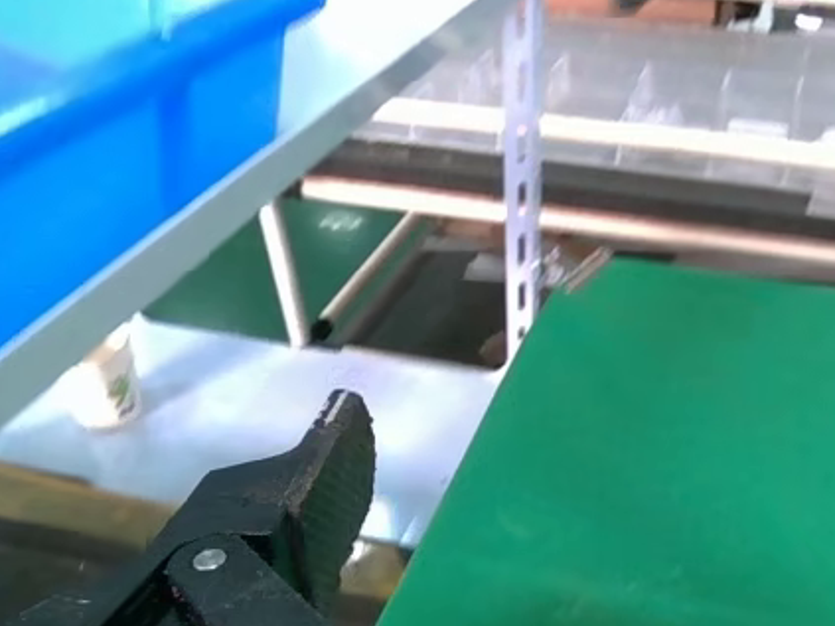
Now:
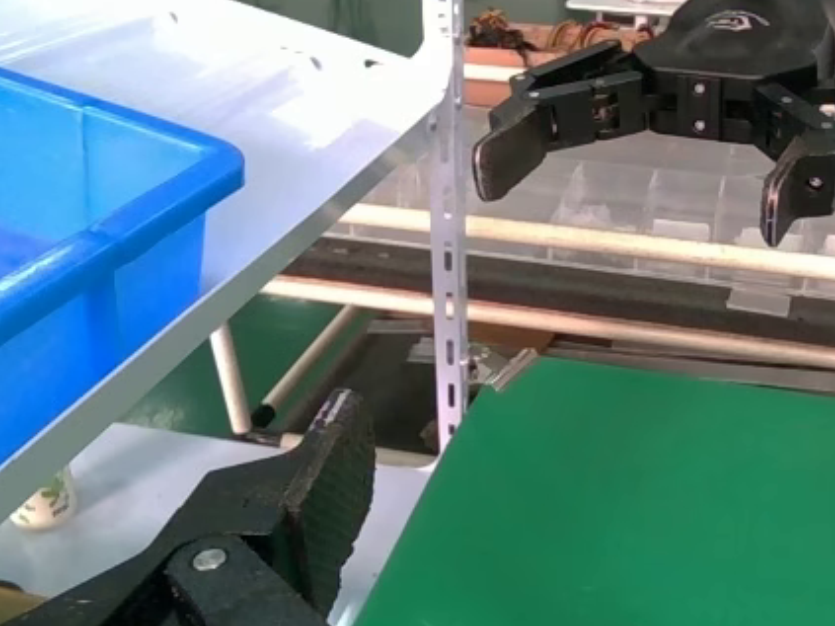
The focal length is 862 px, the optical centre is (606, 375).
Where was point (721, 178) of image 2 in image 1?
[798, 79]
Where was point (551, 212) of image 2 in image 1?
[620, 113]
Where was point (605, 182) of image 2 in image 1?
[675, 83]
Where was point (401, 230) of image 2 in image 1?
[464, 131]
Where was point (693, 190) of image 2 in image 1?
[769, 92]
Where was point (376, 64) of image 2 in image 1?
out of view
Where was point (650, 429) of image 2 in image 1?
[733, 332]
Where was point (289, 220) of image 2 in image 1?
[367, 70]
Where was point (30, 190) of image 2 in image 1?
[89, 23]
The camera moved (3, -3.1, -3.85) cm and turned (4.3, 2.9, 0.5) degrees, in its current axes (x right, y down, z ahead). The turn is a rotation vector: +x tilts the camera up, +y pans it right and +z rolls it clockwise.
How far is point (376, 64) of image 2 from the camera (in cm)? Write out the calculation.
Same point in image 1: out of view, so can't triangulate
Estimated depth ~ 61.0 cm
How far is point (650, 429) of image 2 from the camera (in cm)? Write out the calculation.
Same point in image 1: (733, 332)
Lens distortion: small
Corrected for the turn = (733, 332) rotated by (-4.3, -2.9, -0.5) degrees = (689, 396)
Disparity in x = 689 - 650 = 39 px
Pixels from centre = 689 - 606 = 83 px
Depth = (focal length * move right - pixels from centre * move ahead) / disparity = (862 * 3 - 83 * (-3.85)) / 39 = (2586 - (-319.55)) / 39 = 2905.55 / 39 = 74.5 cm
